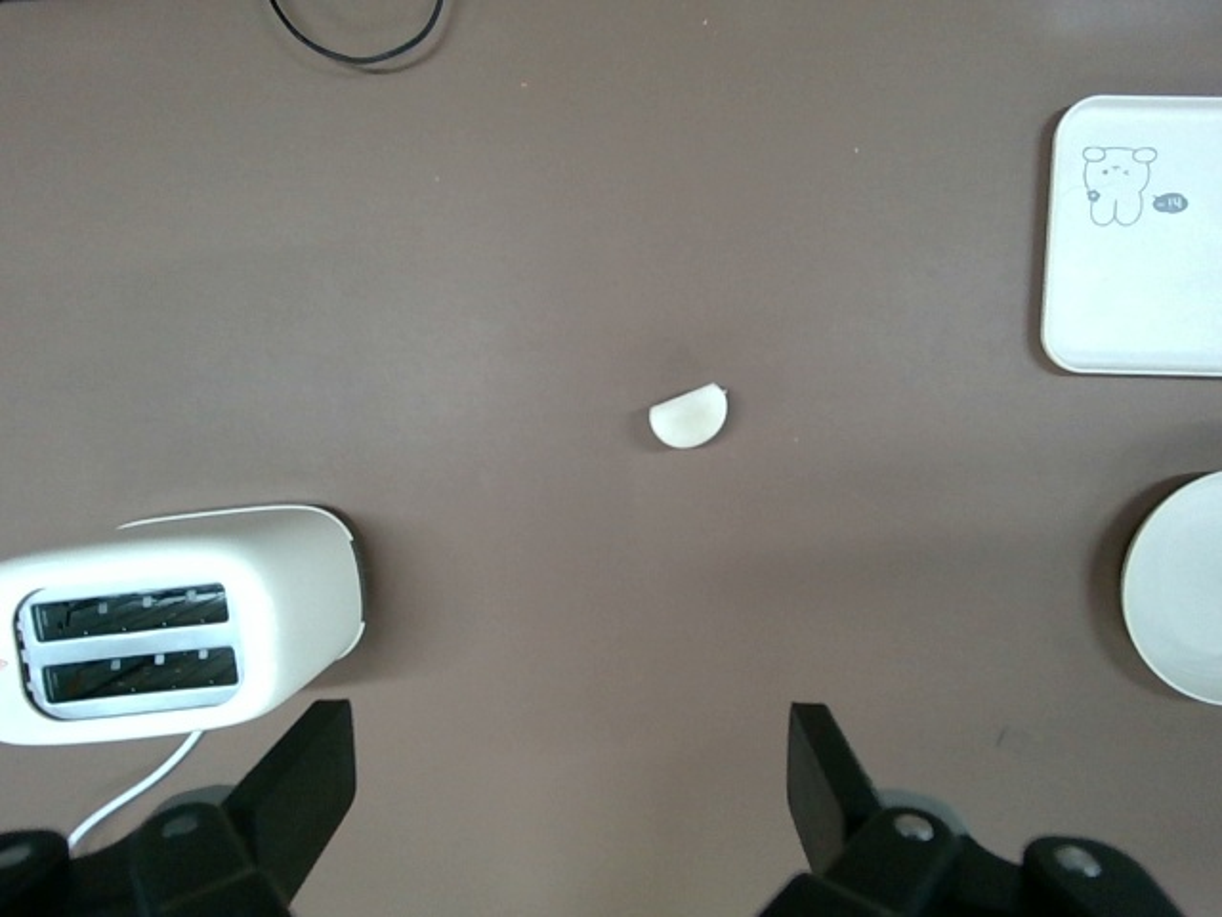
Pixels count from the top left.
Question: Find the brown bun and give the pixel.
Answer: I can't find the brown bun in this picture.

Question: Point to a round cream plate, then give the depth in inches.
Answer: [1184, 612], 24.3 inches

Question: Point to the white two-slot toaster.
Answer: [172, 619]

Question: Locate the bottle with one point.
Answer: This photo doesn't show any bottle.

